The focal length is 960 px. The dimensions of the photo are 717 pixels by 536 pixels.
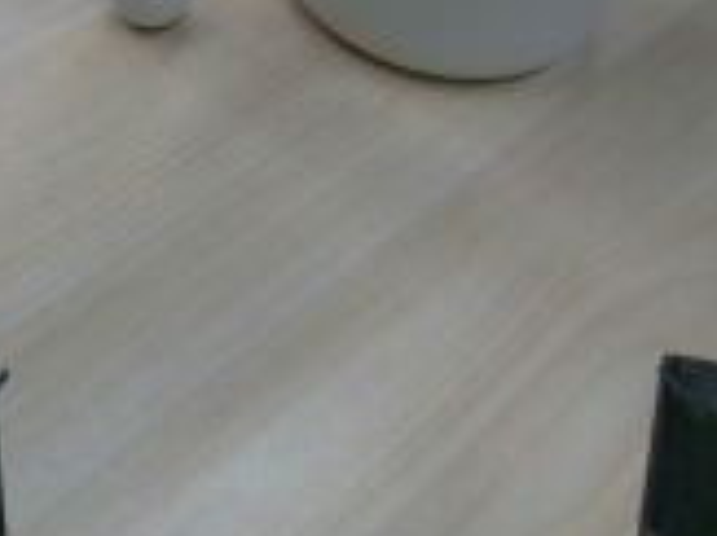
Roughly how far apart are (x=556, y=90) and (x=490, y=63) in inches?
0.80

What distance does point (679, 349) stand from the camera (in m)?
0.171

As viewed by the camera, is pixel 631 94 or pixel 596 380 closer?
pixel 596 380

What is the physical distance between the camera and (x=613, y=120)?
0.682 ft

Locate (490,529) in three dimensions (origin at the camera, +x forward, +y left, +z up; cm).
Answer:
(14.1, -1.9, -3.9)

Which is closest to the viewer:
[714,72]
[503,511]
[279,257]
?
[503,511]

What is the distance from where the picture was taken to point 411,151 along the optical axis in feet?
0.626

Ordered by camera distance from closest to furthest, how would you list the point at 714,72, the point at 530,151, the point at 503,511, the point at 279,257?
the point at 503,511, the point at 279,257, the point at 530,151, the point at 714,72

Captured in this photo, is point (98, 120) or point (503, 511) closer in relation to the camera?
point (503, 511)

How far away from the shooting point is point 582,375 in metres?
0.163

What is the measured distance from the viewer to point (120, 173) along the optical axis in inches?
6.83

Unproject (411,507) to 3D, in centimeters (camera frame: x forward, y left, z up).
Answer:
(14.1, -0.8, -3.6)

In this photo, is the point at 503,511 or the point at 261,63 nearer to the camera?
the point at 503,511

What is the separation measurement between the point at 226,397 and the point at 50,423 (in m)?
0.027

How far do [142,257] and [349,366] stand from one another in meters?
0.040

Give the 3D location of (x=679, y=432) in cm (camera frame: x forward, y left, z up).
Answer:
(8.5, -2.7, -1.4)

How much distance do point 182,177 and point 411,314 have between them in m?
0.049

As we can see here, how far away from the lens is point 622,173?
7.79 inches

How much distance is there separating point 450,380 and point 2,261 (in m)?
0.077

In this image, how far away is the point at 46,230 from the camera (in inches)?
6.37

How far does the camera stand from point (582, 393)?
0.161m

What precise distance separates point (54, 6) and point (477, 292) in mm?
108

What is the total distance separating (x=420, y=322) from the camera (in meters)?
0.164
